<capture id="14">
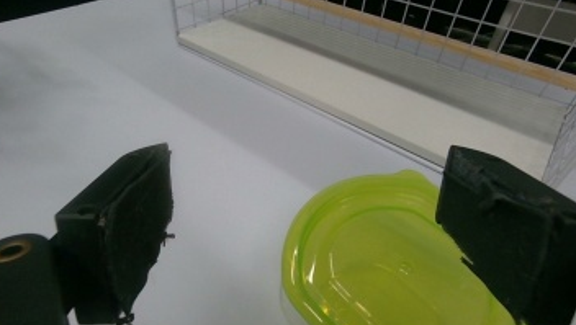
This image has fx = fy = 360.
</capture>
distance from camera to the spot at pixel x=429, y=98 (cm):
34.7
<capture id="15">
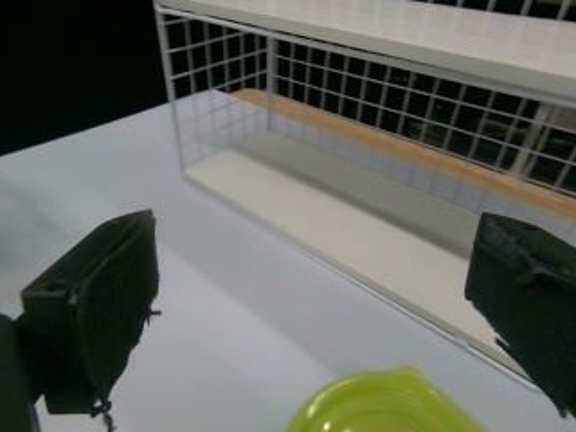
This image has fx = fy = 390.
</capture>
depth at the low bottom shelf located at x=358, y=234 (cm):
37.7
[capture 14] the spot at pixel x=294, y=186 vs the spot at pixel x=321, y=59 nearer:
spot at pixel x=294, y=186
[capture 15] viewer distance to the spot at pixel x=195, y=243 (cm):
37.9
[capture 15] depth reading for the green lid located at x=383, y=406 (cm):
19.8
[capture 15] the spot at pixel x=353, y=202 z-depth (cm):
41.9
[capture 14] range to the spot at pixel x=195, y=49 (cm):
41.0
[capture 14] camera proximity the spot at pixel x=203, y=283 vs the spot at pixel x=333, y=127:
spot at pixel x=203, y=283
